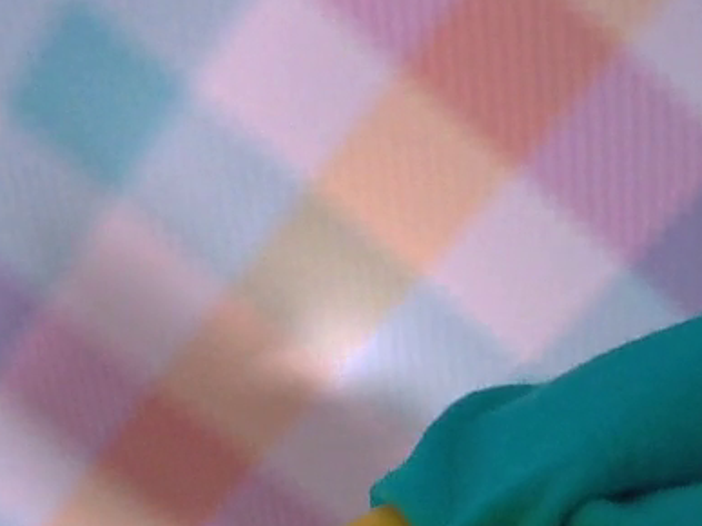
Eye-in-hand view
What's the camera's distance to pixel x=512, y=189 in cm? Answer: 41.0 cm.
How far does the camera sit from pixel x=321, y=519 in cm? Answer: 49.4 cm.
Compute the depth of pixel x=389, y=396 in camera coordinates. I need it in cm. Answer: 45.9 cm.
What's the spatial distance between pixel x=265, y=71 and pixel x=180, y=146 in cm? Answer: 7.0 cm.
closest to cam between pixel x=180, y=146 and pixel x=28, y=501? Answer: Pixel x=180, y=146.
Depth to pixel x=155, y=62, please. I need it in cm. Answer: 43.2 cm.
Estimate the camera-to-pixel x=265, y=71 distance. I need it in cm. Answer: 42.0 cm.
